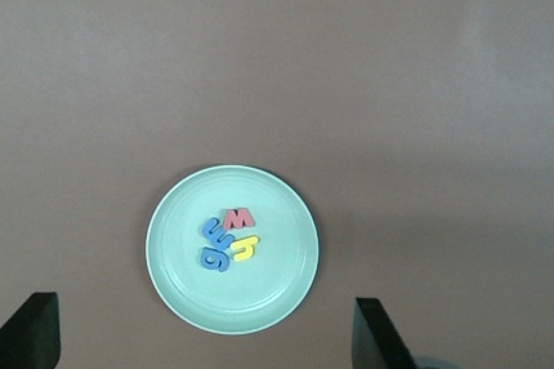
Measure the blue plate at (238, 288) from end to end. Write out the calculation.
Real span ≈ 19.9 cm
Edge pixels: (146, 249), (317, 249)
Span in pixels = 317 − 146 = 171 px
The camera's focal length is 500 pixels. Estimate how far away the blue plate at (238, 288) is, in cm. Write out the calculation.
Distance from the camera = focal length × real span ÷ span in pixels = 500 × 19.9 ÷ 171 = 58.2 cm
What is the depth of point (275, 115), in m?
0.59
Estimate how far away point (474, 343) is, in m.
0.61
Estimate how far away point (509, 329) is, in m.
0.61
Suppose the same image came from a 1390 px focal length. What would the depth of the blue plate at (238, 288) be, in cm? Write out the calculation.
Distance from the camera = focal length × real span ÷ span in pixels = 1390 × 19.9 ÷ 171 = 161.8 cm
